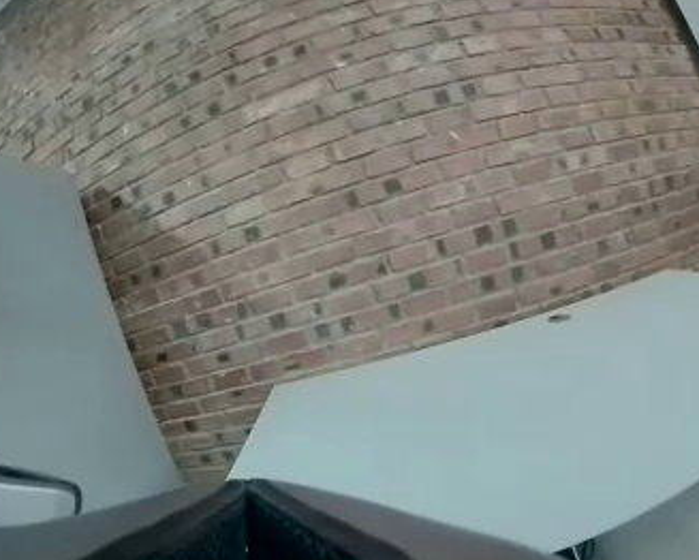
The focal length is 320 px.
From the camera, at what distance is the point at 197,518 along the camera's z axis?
0.07 metres

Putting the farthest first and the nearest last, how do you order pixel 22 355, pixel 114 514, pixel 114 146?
pixel 114 146 → pixel 22 355 → pixel 114 514

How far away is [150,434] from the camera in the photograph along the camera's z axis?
706 millimetres

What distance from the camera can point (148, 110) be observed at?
762 mm

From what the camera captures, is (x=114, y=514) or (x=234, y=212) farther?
(x=234, y=212)

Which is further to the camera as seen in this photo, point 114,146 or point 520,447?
point 114,146

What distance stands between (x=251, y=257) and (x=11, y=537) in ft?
2.66

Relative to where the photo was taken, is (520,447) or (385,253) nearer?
(520,447)

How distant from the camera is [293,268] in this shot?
0.82m

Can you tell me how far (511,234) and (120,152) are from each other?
1.10 m

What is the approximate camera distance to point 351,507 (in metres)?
0.08

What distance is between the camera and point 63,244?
0.58m

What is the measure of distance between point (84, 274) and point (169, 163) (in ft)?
1.26

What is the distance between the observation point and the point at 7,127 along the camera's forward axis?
2.329ft

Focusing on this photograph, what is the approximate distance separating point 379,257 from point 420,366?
0.919 ft

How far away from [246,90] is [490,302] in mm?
838

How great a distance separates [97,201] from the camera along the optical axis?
0.76 metres

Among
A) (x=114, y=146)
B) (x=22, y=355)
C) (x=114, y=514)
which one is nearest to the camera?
(x=114, y=514)

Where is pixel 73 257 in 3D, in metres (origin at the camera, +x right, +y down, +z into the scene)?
(-0.669, -0.077, 0.612)

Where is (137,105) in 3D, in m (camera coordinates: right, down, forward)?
(-0.573, -0.536, 0.759)

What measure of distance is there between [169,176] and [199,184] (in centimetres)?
9.6

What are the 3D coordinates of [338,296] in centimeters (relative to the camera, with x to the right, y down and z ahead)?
(-2.6, 4.1, 83.5)

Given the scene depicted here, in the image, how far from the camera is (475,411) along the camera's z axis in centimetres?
52.1
